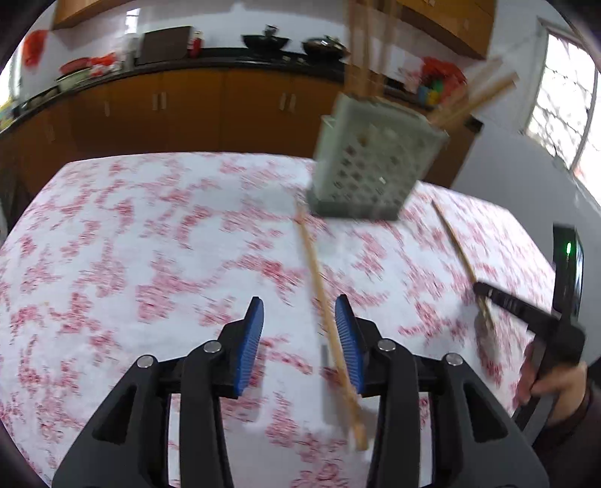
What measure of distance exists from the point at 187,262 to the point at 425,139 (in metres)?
0.274

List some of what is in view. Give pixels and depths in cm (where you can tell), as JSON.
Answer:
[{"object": "flowered cloth", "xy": [150, 243], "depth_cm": 19.6}, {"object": "holder", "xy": [372, 165], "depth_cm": 23.1}, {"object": "chopstick", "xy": [331, 330]}]

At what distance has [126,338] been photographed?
12.8 centimetres

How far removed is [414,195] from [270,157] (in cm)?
26.5

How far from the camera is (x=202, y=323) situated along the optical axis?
0.157m

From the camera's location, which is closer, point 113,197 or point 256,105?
point 113,197

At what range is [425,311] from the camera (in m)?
0.204

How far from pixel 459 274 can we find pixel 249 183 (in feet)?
1.010

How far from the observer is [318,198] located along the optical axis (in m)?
0.261

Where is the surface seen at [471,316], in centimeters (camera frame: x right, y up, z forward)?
(20.3, -8.5, 20.8)

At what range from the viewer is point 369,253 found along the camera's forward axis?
9.73 inches

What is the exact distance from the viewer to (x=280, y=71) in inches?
39.88

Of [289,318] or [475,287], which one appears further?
[475,287]

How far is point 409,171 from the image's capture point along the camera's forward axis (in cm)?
24.4

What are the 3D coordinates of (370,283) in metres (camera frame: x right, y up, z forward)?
(0.069, -0.039, 0.216)

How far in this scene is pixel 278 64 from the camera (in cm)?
99.4

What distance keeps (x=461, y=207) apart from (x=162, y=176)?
56.5cm

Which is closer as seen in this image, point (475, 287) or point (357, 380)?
point (357, 380)
